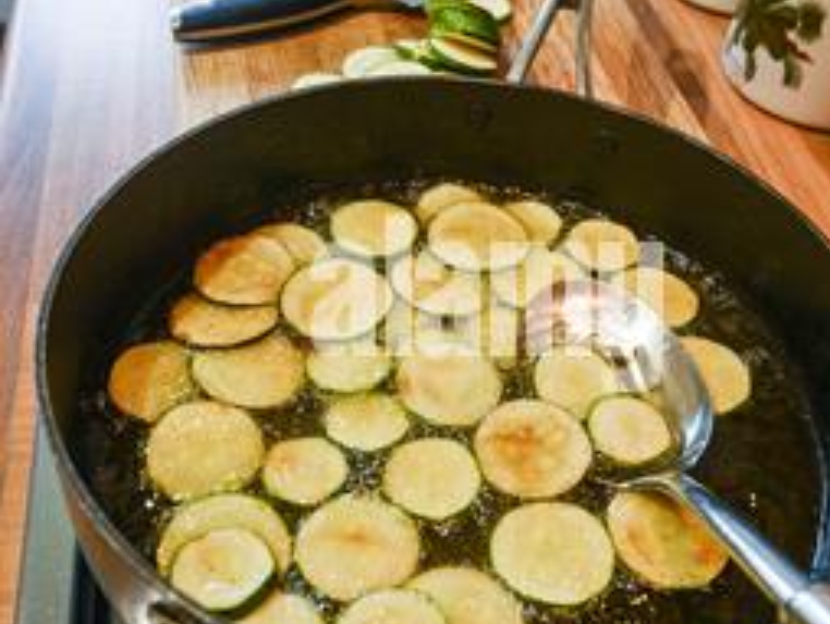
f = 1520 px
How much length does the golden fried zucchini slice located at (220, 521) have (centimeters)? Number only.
5.1
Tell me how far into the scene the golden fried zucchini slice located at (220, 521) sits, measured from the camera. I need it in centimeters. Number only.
63.8
